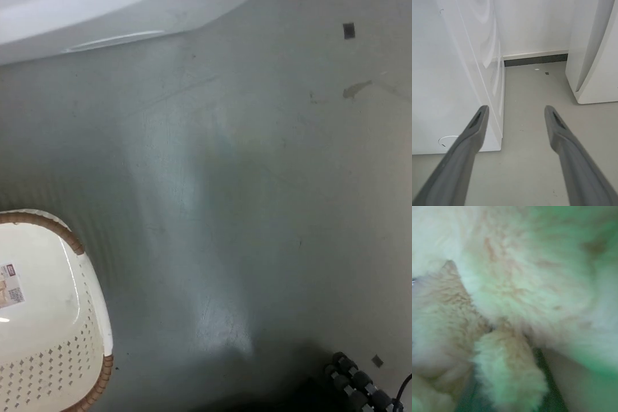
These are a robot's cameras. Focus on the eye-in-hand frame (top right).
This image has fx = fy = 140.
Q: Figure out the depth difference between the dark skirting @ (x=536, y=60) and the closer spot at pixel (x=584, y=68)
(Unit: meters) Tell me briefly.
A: Around 0.340 metres deeper.
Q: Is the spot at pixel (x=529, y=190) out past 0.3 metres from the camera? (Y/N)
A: Y
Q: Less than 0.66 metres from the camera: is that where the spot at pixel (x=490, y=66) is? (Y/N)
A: Y
